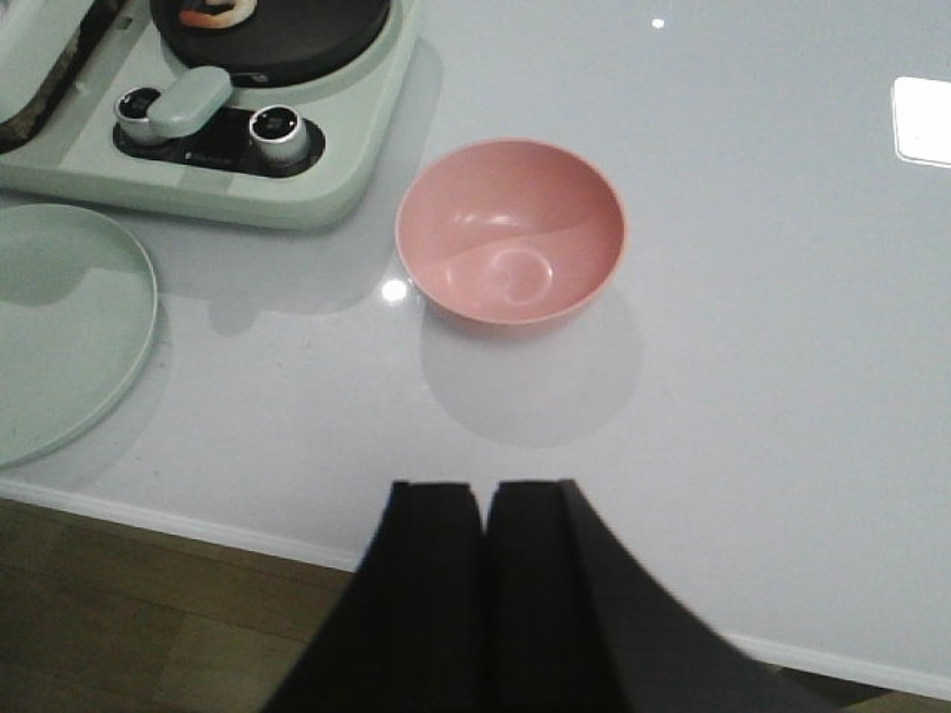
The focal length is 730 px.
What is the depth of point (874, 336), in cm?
44.5
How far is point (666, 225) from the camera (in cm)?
49.1
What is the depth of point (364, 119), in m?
0.461
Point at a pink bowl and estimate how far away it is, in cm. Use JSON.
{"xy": [513, 226], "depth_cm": 47.5}
